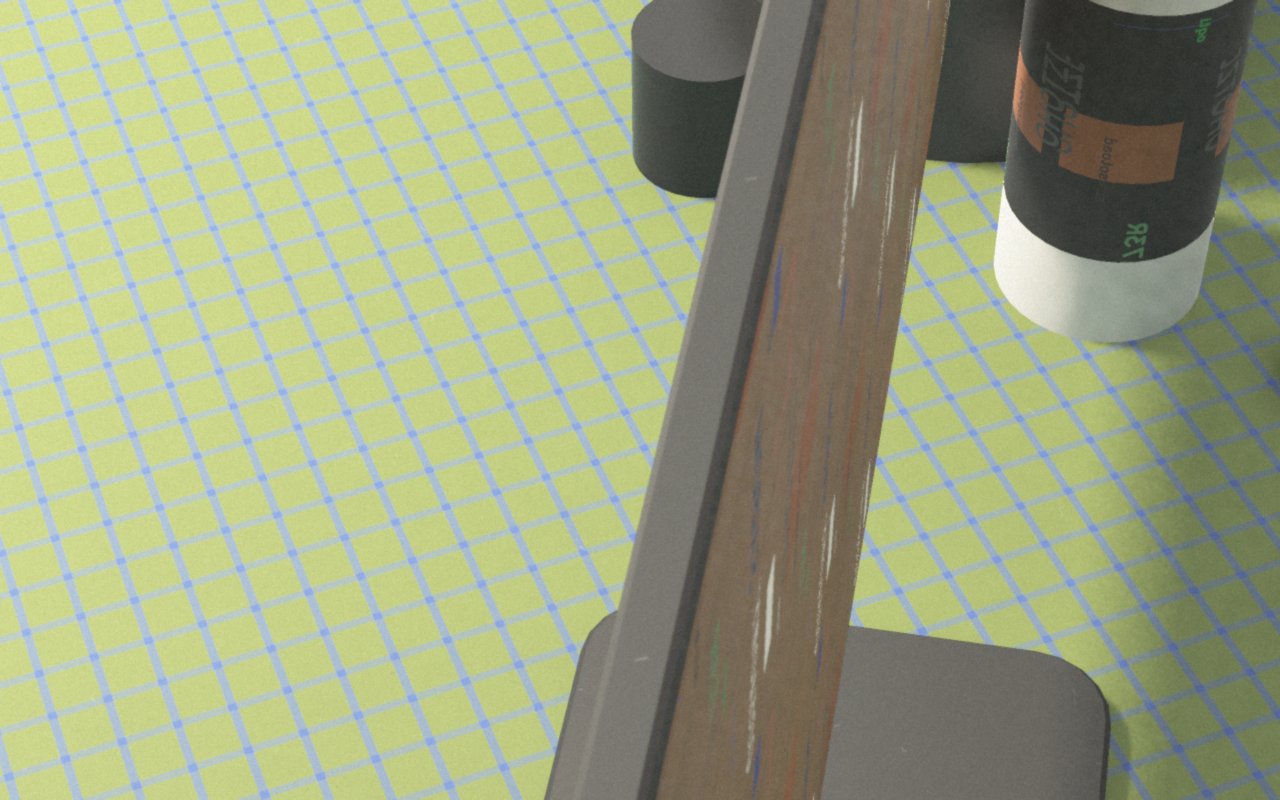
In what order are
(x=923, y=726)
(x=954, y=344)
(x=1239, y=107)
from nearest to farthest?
(x=923, y=726) → (x=954, y=344) → (x=1239, y=107)

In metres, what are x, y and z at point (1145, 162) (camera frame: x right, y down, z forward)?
(0.170, -0.080, 0.926)

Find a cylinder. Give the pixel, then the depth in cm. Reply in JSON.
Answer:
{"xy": [688, 89], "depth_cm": 100.4}

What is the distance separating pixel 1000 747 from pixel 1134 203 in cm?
20.2

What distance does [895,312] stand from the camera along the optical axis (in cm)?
79.5

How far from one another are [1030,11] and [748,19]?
13.9 centimetres

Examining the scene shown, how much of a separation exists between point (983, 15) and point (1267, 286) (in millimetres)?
144

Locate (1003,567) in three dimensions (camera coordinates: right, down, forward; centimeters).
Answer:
(12.1, 5.6, 91.8)

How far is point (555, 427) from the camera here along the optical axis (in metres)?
0.96

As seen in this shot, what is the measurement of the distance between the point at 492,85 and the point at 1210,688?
1.260ft

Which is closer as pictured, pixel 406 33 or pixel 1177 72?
pixel 1177 72

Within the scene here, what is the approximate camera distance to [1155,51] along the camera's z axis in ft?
2.92

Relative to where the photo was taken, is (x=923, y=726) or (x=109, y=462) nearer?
(x=923, y=726)

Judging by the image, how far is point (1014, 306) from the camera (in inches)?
39.43

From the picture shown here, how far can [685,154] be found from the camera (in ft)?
3.37

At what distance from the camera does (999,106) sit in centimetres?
103.3

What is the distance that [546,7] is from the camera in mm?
1121

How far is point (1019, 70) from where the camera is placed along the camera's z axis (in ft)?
3.10
